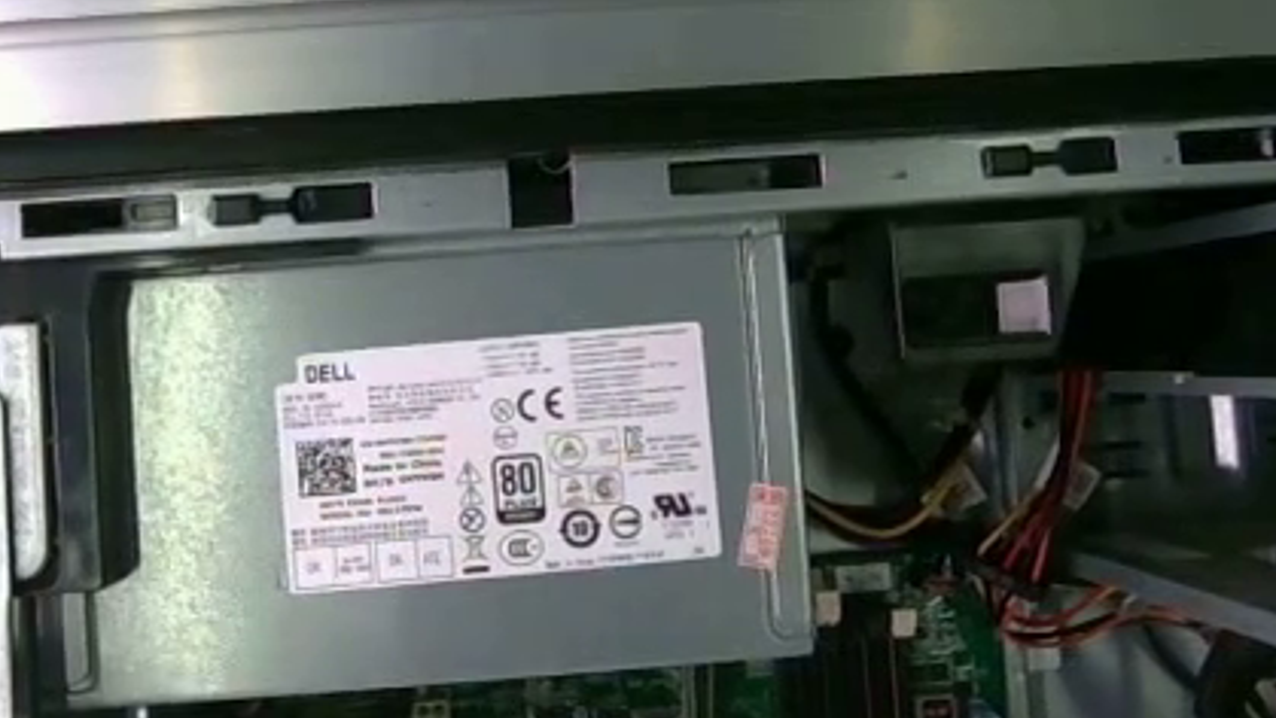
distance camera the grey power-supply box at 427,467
The depth is 215 mm.
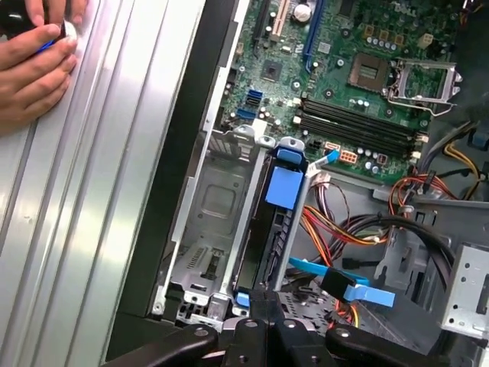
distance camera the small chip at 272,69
The depth is 352 mm.
